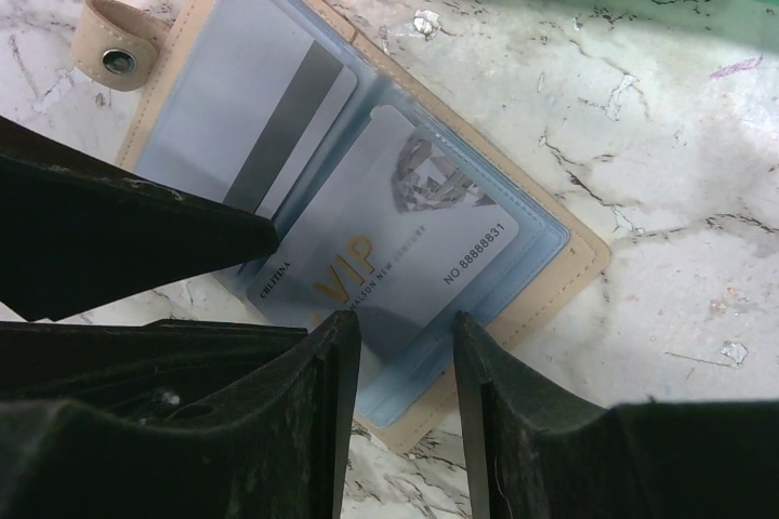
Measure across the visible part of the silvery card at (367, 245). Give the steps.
True size ≈ 5.5 cm
Edge pixels: (316, 196), (437, 313)
Size in the image = √((437 - 316)² + (313 - 196)²) = 168 px
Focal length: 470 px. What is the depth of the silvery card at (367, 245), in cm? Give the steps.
Distance from the camera = focal length × true size / size in the image = 470 × 5.5 / 168 = 15.4 cm
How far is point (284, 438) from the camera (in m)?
0.072
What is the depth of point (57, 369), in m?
0.082
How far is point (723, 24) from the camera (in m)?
0.115
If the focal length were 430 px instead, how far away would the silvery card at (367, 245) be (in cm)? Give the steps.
Distance from the camera = focal length × true size / size in the image = 430 × 5.5 / 168 = 14.1 cm
